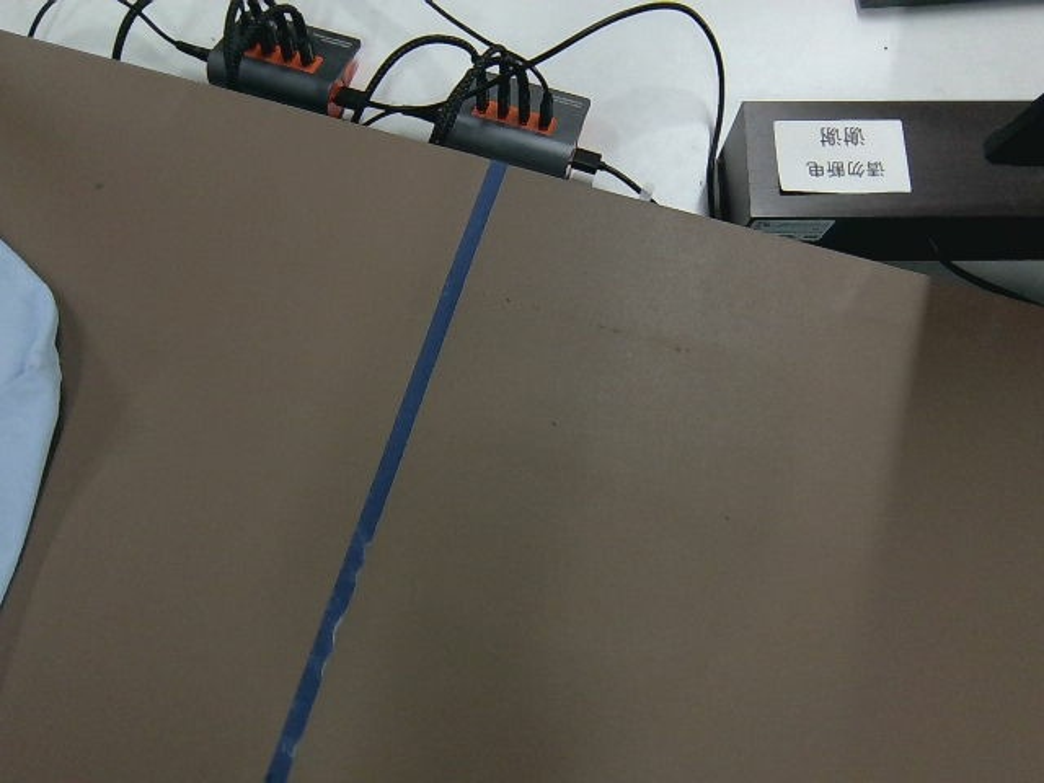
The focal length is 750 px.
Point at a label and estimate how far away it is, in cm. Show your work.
Position in the image: (824, 155)
Edge pixels: (777, 156), (906, 156)
Apparent span = 906 - 777 = 129 px
Physical span ≈ 8.0 cm
Distance = focal length · physical span / apparent span = 750 · 8.0 / 129 = 46.5 cm
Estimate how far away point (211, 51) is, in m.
0.533
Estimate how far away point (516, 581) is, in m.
0.378
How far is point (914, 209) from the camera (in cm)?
46.0
